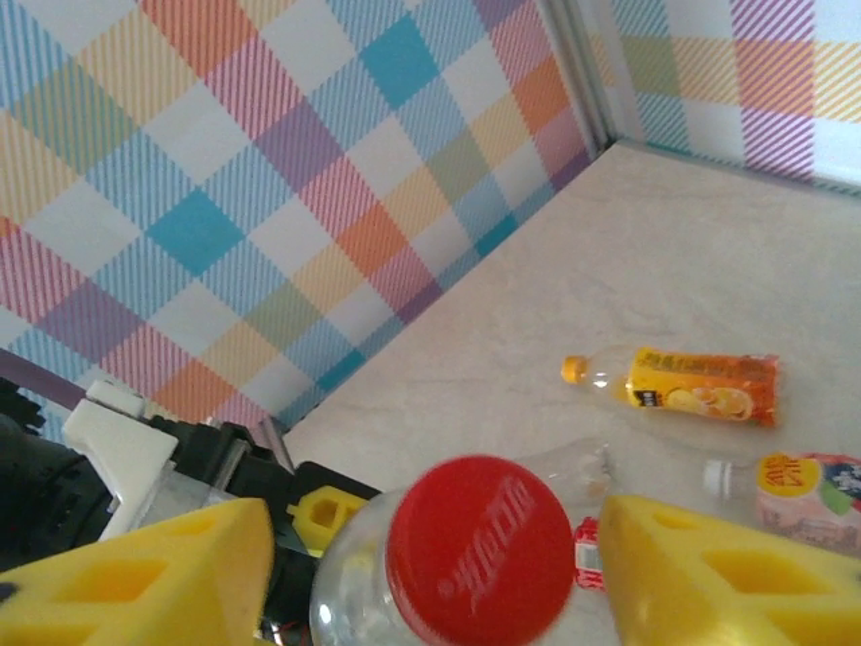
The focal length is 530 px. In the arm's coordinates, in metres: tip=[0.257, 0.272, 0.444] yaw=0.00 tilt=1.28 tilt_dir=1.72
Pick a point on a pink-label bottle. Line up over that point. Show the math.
Pink-label bottle: pixel (794, 491)
Going straight down, the gripper lands at: (432, 524)
Gap right in the image ≈ 0.120 m
Gap up in the image ≈ 0.144 m
Image right, in the arm's axes = (cos(yaw), sin(yaw)) = (cos(0.00), sin(0.00)) = (1.000, 0.000)
Image up, in the arm's axes = (-sin(yaw), cos(yaw)) = (0.000, 1.000)
Move = gap right · image right + gap up · image up = 0.120 · (1.000, 0.000) + 0.144 · (0.000, 1.000) = (0.120, 0.144) m
Target = tip + move = (0.257, 0.272) + (0.120, 0.144) = (0.377, 0.416) m
Length of the move = √(0.120² + 0.144²) = 0.187 m
Already lined up (within 0.02 m)? 0.187 ≥ 0.02, so no
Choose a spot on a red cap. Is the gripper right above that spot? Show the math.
Red cap: pixel (478, 545)
Going straight down, the gripper lands at: (432, 524)
Gap right in the image ≈ 0.009 m
Gap up in the image ≈ -0.006 m
Image right, in the arm's axes = (cos(yaw), sin(yaw)) = (cos(0.00), sin(0.00)) = (1.000, 0.000)
Image up, in the arm's axes = (-sin(yaw), cos(yaw)) = (0.000, 1.000)
Move = gap right · image right + gap up · image up = 0.009 · (1.000, 0.000) + (-0.006) · (0.000, 1.000) = (0.009, -0.006) m
Target = tip + move = (0.257, 0.272) + (0.009, -0.006) = (0.266, 0.266) m
Length of the move = √(0.009² + (-0.006)²) = 0.011 m
Lined up (within 0.02 m)? 0.011 < 0.02, so yes
